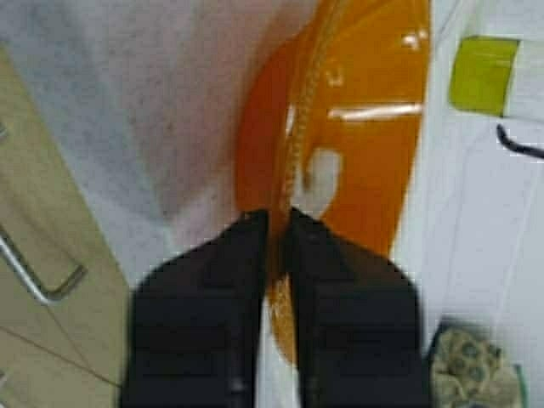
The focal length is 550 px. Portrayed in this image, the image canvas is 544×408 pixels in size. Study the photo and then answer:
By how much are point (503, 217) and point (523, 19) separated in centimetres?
34.9

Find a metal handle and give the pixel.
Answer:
(23,271)

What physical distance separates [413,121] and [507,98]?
1.030 ft

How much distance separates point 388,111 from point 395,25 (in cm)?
4.6

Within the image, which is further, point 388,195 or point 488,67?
point 488,67

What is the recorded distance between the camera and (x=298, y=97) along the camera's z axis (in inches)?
5.62

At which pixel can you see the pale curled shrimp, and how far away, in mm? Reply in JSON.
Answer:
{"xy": [319, 178], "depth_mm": 274}

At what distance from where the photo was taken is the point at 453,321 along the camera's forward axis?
1.11 meters

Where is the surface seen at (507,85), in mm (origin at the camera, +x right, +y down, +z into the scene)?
(217, -108, 557)

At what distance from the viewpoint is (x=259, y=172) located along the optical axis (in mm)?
191

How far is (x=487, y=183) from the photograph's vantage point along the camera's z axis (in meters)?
0.90

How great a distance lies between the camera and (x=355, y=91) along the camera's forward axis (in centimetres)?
28.3

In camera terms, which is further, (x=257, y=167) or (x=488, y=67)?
(x=488, y=67)

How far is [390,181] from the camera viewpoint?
0.30 meters

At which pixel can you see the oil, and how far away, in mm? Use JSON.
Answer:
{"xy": [484, 76], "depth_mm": 561}

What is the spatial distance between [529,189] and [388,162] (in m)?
0.66

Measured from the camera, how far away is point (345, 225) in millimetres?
290

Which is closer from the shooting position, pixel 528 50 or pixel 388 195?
pixel 388 195

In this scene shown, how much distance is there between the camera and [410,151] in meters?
0.30

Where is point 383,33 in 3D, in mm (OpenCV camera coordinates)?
(43, -78, 270)
